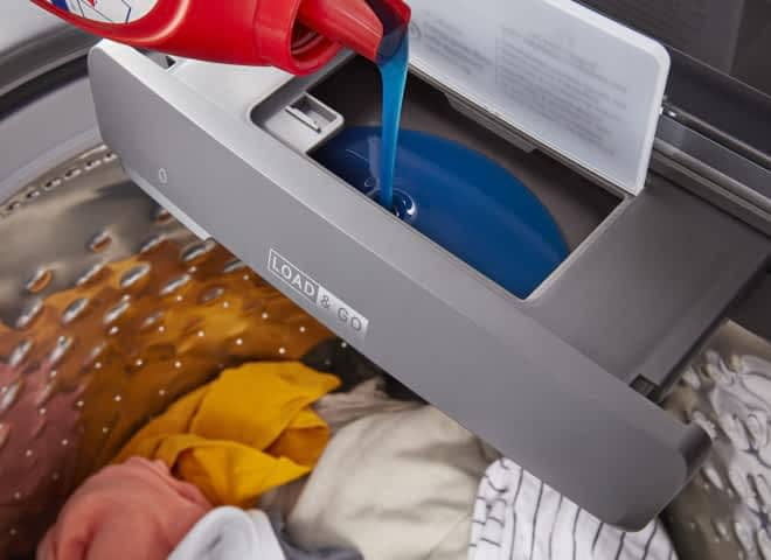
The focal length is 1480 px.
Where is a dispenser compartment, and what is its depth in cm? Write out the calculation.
Location: (479, 141)
Opposite edges: (293, 82), (588, 236)
Apparent size = sqrt((588 - 293)^2 + (236 - 82)^2) = 333 px
Actual size: about 18.5 cm
Distance = focal length * actual size / apparent size = 1480 * 18.5 / 333 = 82.2 cm
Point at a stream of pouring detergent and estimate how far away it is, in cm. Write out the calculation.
Location: (391, 116)
Opposite edges: (384, 207), (405, 34)
Apparent size = sqrt((405 - 384)^2 + (207 - 34)^2) = 174 px
Actual size: about 9.3 cm
Distance = focal length * actual size / apparent size = 1480 * 9.3 / 174 = 79.1 cm
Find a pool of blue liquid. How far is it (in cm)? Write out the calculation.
Location: (457, 202)
Opposite edges: (340, 134), (560, 263)
Apparent size = sqrt((560 - 340)^2 + (263 - 134)^2) = 255 px
Actual size: about 14.1 cm
Distance = focal length * actual size / apparent size = 1480 * 14.1 / 255 = 81.8 cm
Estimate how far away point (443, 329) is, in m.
0.749
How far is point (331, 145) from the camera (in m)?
0.840
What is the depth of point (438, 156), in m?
0.838
